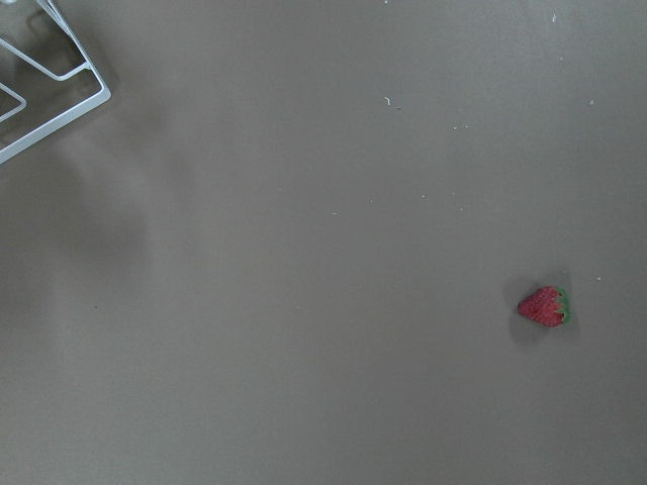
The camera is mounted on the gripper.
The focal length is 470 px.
> What's the depth of the surface at (418, 99) in this frame? (Unit: cm)
39 centimetres
> Estimate the camera's range to the surface at (19, 455). (Unit: cm)
35 centimetres
> What's the z-distance of the surface at (320, 232) from the camera? (Unit: cm)
38 centimetres
> Would you say the surface at (84, 74) sits under 20 centimetres away from the camera? Yes or no?
no
> The surface at (433, 27) is how far from the camera? (Unit: cm)
40 centimetres
> How far do you reckon the surface at (258, 399) is from the surface at (433, 27)? (Unit: cm)
34 centimetres
